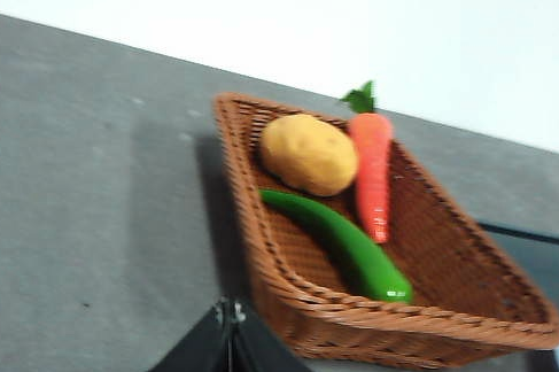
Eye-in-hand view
**Question:** In comparison with the brown wicker basket at (480, 325), is the green pepper positioned left or right in the photo?
**Answer:** left

**Question:** Tell me whether the green pepper needs to go down or up in the image to reach the carrot.
**Answer:** up

**Question:** Tell me whether the brown wicker basket at (480, 325) has to head closer to the camera or farther from the camera to reach the carrot.
**Answer:** farther

**Question:** To land on the brown wicker basket at (480, 325), should the green pepper move up or down on screen?
**Answer:** down

**Question:** If the gripper heads right from where it is now, is it moving away from the carrot?
**Answer:** Nope.

